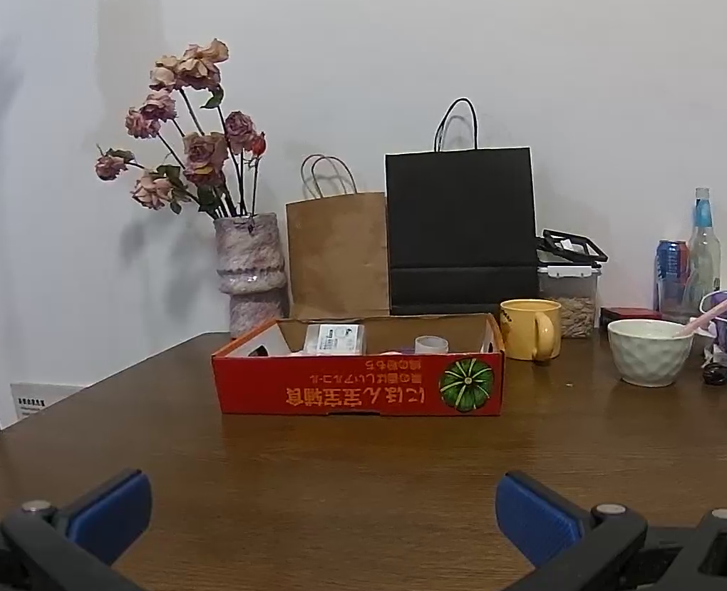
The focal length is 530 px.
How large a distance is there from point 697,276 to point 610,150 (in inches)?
11.14

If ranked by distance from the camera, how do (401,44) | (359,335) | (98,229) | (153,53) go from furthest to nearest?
1. (98,229)
2. (153,53)
3. (401,44)
4. (359,335)

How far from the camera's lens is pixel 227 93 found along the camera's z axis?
1.07 meters

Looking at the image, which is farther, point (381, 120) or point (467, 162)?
point (381, 120)

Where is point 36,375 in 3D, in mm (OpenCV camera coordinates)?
(-957, 216, 1334)

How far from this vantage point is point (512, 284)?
877 mm

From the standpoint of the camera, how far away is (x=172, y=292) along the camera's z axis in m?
1.18

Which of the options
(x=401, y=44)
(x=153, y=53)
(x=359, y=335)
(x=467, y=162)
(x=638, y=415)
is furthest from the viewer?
(x=153, y=53)

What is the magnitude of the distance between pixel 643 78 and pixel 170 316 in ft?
3.78

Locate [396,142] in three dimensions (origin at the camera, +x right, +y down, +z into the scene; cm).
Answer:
(6.7, -29.8, 100.5)

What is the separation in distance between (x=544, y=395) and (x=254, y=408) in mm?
348

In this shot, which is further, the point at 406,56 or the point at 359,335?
the point at 406,56

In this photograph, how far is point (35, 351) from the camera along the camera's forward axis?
132.1 centimetres

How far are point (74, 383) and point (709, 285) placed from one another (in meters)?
1.54

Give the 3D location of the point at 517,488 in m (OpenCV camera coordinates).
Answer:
(0.038, 0.046, 0.119)

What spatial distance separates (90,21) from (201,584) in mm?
1374

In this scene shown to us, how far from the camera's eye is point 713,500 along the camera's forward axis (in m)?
0.33

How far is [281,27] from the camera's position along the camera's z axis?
1.02 m

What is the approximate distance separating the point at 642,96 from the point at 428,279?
0.56 metres

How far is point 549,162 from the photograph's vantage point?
94.0 centimetres

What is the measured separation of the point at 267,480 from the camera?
438 mm

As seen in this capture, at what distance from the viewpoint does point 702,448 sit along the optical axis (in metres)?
0.42

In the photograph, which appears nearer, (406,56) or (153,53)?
(406,56)
